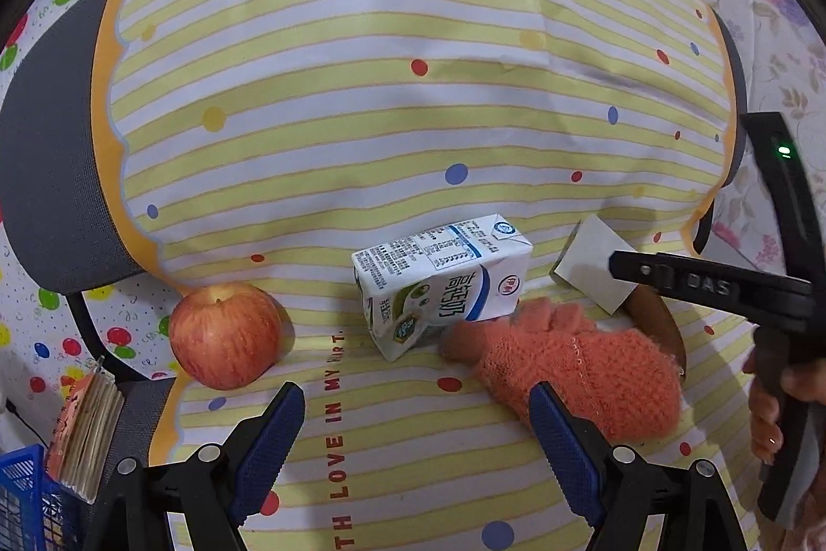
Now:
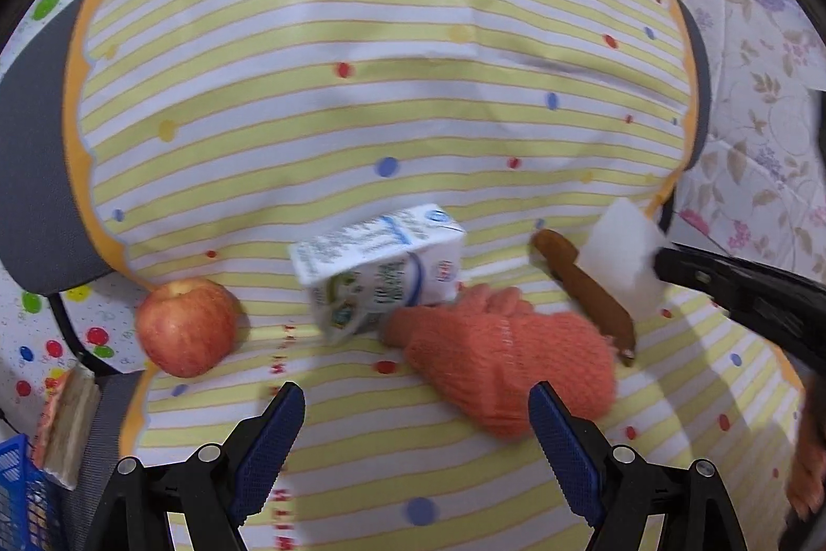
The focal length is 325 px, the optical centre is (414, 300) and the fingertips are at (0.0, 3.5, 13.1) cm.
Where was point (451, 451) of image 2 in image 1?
[523, 471]
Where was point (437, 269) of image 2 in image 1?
[503, 282]
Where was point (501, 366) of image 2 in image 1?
[573, 385]
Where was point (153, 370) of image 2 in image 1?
[185, 380]
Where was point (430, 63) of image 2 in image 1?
[504, 69]
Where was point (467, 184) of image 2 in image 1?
[532, 195]
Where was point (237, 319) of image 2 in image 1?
[282, 328]
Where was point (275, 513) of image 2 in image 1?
[339, 542]
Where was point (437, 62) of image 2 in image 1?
[510, 68]
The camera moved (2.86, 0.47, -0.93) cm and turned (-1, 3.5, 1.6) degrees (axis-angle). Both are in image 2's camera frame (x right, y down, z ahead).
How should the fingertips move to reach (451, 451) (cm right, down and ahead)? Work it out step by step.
Same point in image 1: (523, 471)
Lens distortion: too large to triangulate
Estimated depth ~ 14.9 cm
Right of the camera ~ 1.9 cm
Down from the camera ~ 7.6 cm
From the fingertips = (right, down, depth) - fingertips = (1.9, 7.6, 14.9) - (0.0, 3.5, 13.1) = (1.9, 4.1, 1.8) cm
Between the fingers? no
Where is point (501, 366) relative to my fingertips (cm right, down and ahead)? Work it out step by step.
Same point in image 1: (573, 385)
Lens distortion: too large to triangulate
Estimated depth ~ 16.1 cm
Right of the camera ~ 4.5 cm
Down from the camera ~ 3.4 cm
From the fingertips = (right, down, depth) - fingertips = (4.5, 3.4, 16.1) - (0.0, 3.5, 13.1) = (4.5, -0.1, 3.0) cm
Between the fingers? no
